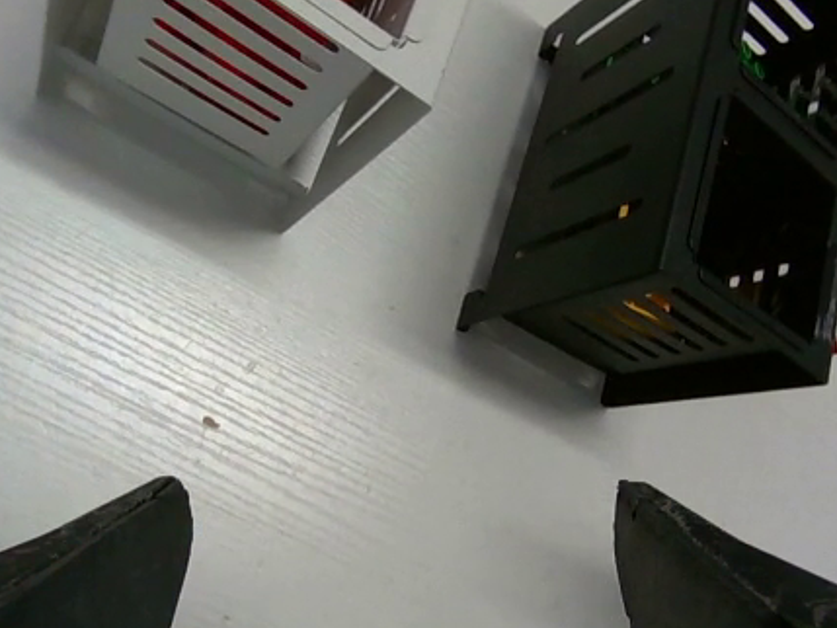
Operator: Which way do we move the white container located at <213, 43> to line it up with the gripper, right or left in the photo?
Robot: Right.
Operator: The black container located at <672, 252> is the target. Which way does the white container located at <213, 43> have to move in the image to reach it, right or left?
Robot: Right.
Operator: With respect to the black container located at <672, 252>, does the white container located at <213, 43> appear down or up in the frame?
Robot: Up.
